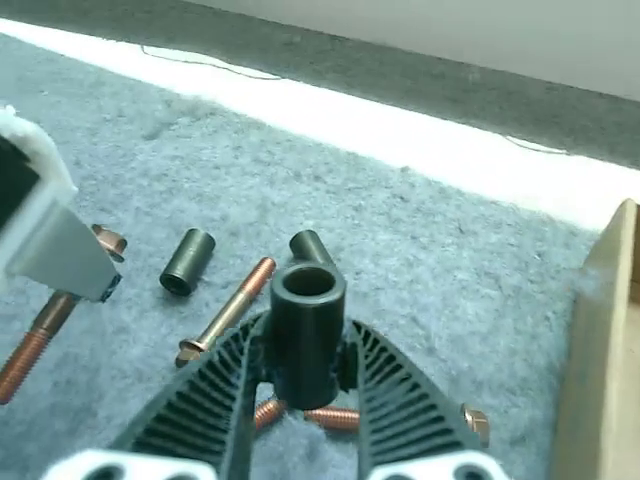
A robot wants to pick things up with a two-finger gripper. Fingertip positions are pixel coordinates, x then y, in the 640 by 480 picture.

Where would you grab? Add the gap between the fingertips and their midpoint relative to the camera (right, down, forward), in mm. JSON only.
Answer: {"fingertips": [[158, 260], [225, 272]], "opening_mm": 39, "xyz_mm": [-77, 14, 249]}

